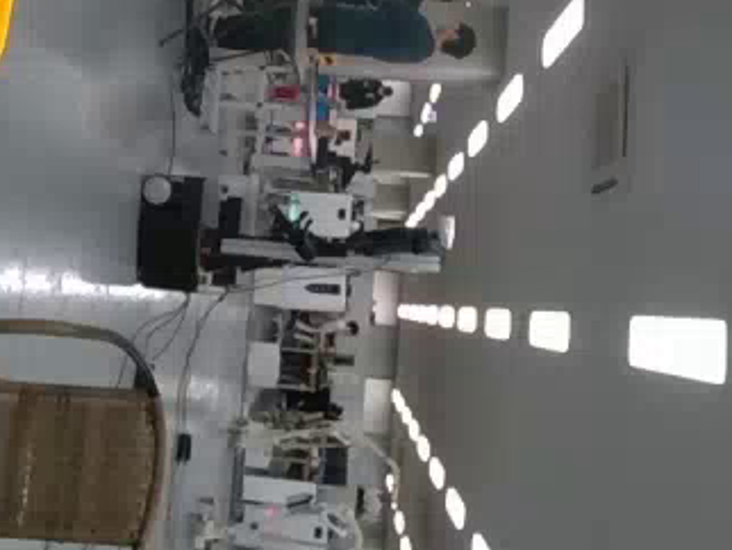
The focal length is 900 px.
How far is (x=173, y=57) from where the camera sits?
194.65 inches

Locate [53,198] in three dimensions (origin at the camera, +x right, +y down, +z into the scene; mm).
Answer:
(-1134, -275, 3132)

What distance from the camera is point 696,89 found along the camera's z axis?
4.499m

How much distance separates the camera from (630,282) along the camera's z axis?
5.295m

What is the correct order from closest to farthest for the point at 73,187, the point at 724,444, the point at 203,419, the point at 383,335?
the point at 73,187 → the point at 724,444 → the point at 203,419 → the point at 383,335

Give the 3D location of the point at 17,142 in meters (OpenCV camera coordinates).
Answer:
(-1.124, -0.427, 2.748)

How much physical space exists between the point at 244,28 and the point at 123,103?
1.944 m

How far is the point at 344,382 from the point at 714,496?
5.273 metres

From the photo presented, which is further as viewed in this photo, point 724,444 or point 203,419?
point 203,419

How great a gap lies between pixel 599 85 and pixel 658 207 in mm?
1390

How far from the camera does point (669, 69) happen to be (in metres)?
4.832

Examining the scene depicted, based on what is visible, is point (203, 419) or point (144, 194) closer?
point (144, 194)

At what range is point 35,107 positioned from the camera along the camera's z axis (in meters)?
2.881

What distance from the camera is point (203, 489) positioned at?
731.6cm

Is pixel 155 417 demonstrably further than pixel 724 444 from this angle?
No

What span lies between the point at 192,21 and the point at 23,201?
100.38 inches

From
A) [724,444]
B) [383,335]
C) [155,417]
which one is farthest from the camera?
[383,335]

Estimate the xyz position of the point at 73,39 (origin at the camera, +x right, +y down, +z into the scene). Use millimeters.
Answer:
(-1094, -885, 3194)

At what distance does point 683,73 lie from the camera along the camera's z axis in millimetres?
4661

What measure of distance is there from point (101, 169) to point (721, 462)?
2.905 metres

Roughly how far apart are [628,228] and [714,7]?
143.8cm

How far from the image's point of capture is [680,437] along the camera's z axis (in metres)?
4.515

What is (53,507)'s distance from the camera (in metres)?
1.780
